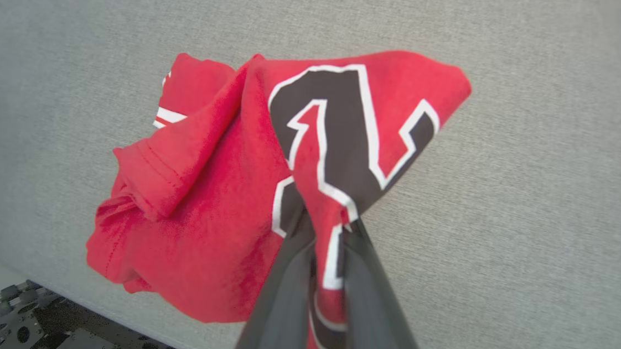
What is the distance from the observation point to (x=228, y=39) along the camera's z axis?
23.0cm

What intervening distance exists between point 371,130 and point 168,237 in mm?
125

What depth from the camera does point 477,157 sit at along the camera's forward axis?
7.66 inches

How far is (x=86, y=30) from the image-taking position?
0.251 meters

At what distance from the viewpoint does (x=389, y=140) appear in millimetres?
80

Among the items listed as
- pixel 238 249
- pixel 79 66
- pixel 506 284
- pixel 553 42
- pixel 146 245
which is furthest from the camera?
pixel 79 66

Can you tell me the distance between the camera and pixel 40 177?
9.32 inches

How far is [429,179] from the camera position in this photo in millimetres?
195

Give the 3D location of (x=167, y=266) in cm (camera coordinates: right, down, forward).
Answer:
(-7.5, 4.9, 14.4)

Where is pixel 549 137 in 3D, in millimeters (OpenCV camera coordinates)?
(180, -28, 194)

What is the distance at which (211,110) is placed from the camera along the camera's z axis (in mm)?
139

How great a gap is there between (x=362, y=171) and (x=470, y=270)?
157mm

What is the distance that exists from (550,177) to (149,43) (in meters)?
0.343

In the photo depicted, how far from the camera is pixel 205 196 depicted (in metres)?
0.141

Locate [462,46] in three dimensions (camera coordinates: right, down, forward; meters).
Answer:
(0.124, -0.104, 0.212)

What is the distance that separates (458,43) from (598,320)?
0.740 feet

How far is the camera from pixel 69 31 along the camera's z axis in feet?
0.831

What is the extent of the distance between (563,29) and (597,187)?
135 mm

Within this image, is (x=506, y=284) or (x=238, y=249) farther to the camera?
(x=506, y=284)

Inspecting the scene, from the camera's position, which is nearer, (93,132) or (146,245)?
(146,245)

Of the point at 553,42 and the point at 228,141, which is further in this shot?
the point at 553,42

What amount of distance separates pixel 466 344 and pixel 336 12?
27.1 centimetres

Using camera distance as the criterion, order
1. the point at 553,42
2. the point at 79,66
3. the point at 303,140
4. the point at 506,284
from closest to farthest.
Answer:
the point at 303,140, the point at 506,284, the point at 553,42, the point at 79,66
